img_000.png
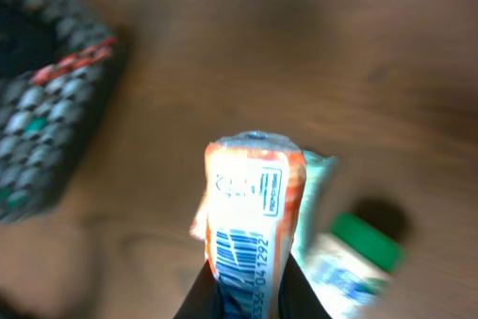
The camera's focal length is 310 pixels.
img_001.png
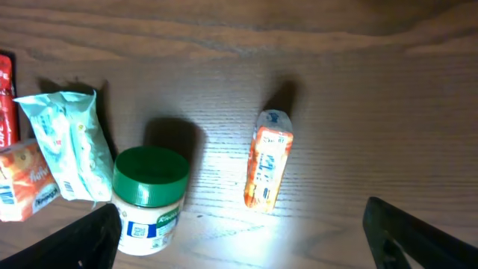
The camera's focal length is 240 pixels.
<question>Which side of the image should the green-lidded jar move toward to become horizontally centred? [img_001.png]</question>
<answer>Right.</answer>
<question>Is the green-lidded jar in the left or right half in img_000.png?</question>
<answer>Right.</answer>
